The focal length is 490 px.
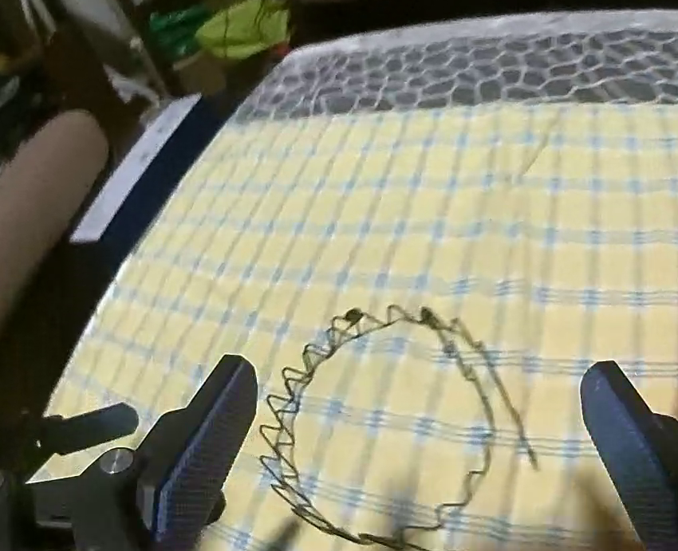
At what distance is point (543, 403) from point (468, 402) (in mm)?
40

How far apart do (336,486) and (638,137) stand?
322mm

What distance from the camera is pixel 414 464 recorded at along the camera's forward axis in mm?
242

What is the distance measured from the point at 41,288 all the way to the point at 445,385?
0.789 meters

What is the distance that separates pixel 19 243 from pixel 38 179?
126 millimetres

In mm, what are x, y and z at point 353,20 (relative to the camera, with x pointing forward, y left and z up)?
(1037, -19, 590)

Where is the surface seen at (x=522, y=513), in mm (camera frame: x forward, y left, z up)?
(205, -83, -117)

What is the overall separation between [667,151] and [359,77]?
338 mm

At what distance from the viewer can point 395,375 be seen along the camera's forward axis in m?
0.279

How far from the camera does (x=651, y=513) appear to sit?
0.215 feet

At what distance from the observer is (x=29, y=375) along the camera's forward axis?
0.747 metres

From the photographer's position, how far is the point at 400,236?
343 mm

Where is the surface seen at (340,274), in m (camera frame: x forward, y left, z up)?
(0.343, -0.001, 0.001)

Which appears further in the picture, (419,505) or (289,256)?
(289,256)

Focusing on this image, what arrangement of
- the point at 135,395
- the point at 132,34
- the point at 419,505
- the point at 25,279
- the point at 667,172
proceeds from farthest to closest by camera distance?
the point at 132,34 → the point at 25,279 → the point at 135,395 → the point at 667,172 → the point at 419,505

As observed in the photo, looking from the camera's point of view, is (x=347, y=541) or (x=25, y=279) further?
(x=25, y=279)

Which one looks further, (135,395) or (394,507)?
(135,395)

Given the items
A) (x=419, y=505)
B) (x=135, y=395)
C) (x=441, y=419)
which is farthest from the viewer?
(x=135, y=395)

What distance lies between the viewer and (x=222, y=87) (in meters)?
1.487

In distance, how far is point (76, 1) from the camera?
1304 mm

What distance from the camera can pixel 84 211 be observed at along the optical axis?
865 millimetres

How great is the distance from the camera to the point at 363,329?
307 millimetres

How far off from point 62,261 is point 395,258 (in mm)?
739
